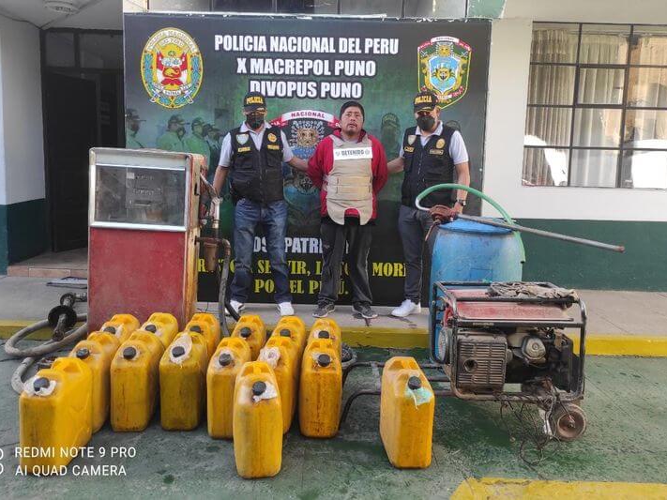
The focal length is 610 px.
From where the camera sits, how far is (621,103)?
750cm

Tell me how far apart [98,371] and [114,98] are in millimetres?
6890

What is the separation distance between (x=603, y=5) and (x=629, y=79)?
1152 millimetres

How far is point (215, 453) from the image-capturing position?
3604 mm

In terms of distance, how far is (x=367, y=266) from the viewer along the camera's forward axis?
256 inches

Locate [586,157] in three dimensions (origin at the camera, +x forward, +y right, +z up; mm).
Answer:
(7579, 3135, 1150)

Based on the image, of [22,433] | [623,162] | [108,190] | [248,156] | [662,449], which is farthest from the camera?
[623,162]

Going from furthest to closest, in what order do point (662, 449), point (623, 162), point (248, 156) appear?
point (623, 162), point (248, 156), point (662, 449)

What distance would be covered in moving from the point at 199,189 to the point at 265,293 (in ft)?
5.92

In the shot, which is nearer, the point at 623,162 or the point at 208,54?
the point at 208,54

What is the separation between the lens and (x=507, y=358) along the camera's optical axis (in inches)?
146

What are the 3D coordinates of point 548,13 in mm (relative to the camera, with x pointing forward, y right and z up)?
(6947, 2438, 2684)

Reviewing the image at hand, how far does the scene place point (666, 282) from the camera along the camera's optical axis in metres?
7.54

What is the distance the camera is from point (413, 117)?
6302mm

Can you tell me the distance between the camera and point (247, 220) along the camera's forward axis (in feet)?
19.7

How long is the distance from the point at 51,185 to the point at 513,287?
23.5 ft

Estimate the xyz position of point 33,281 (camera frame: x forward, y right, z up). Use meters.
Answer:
(7.49, -3.71, -0.39)

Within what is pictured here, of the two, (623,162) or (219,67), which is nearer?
(219,67)

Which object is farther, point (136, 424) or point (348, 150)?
point (348, 150)

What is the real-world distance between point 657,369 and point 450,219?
7.93 ft

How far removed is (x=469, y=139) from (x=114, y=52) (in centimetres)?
562

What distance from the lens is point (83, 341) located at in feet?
12.6

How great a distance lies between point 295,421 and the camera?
406 centimetres
